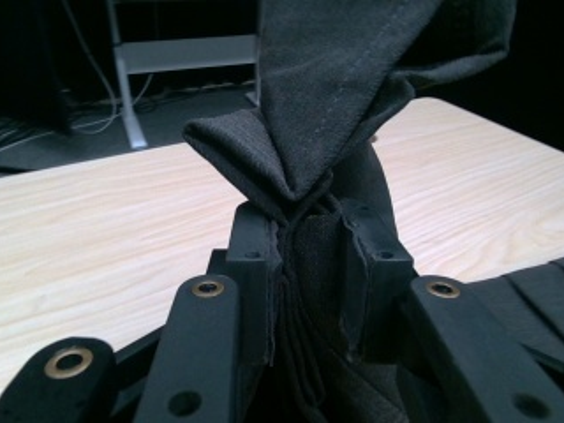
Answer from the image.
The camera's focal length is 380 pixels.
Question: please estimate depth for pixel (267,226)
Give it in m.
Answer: 0.094m

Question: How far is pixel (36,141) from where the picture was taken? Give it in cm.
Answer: 182.5cm

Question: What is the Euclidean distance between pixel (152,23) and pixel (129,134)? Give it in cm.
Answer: 62.4cm

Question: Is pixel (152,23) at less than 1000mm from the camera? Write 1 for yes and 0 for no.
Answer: 0

